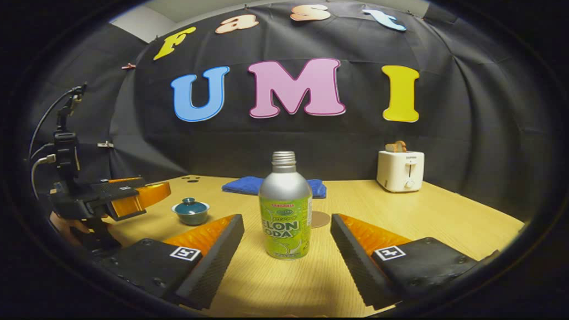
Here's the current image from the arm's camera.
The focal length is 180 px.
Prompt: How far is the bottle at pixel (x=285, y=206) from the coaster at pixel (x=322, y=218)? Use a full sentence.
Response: The direct distance between the bottle at pixel (x=285, y=206) and the coaster at pixel (x=322, y=218) works out to 8.4 in.

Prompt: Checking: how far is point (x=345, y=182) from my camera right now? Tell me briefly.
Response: In camera coordinates, point (x=345, y=182) has a depth of 26.3 in.

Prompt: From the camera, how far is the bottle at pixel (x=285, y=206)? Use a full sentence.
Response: Measured from the camera, the bottle at pixel (x=285, y=206) is 7.4 in away.

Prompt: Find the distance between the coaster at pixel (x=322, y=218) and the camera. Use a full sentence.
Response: As far as I can tell, the coaster at pixel (x=322, y=218) is 14.3 in from the camera.

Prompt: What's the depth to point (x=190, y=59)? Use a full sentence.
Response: Relative to the camera, point (x=190, y=59) sits at a depth of 24.3 in.

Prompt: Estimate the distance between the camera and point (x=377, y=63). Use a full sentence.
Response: From where the picture was taken, point (x=377, y=63) is about 21.1 in away.

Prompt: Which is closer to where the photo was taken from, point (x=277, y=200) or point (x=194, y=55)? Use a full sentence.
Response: Of point (x=277, y=200) and point (x=194, y=55), the camera is closer to point (x=277, y=200).

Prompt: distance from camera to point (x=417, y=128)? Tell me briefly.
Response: Point (x=417, y=128) lies at roughly 22.6 in from the camera.

